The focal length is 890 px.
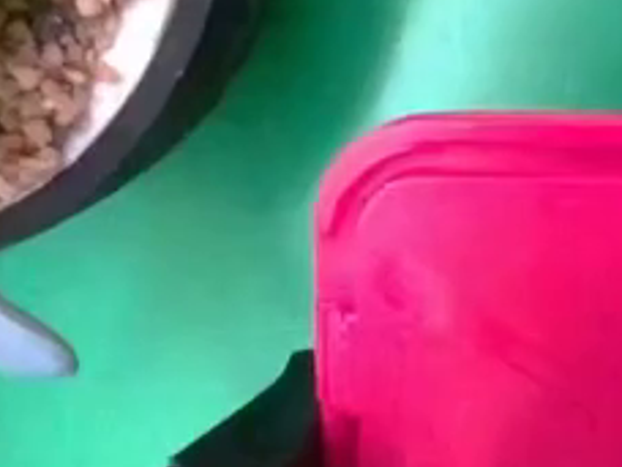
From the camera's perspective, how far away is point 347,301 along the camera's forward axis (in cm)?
8.0

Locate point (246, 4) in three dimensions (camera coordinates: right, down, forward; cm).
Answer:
(-0.7, -2.9, 11.4)

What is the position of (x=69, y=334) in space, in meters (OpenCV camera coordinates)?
(-0.046, 0.020, 0.182)

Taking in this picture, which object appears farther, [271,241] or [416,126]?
[271,241]

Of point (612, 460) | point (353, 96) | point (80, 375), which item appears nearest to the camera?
point (612, 460)

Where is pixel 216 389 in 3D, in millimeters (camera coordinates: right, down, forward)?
(-17, 30, 175)

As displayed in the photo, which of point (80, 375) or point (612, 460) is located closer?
point (612, 460)

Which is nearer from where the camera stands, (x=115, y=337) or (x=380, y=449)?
(x=380, y=449)

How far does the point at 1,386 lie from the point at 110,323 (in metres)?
0.027

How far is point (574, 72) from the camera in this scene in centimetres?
15.2

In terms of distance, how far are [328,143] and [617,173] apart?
9.5 cm

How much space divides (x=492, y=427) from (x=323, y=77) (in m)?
0.098

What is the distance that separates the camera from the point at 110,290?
17.9 centimetres

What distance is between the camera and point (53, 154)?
0.340ft

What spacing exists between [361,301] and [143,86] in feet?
0.124

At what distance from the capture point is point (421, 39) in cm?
15.8

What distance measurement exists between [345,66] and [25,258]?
0.241 feet

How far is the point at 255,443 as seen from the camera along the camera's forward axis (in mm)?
80

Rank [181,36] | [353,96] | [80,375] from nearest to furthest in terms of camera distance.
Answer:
[181,36] → [353,96] → [80,375]

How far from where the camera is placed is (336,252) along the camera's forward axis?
81 millimetres

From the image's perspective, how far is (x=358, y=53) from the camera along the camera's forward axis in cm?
16.1

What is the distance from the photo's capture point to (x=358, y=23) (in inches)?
6.31
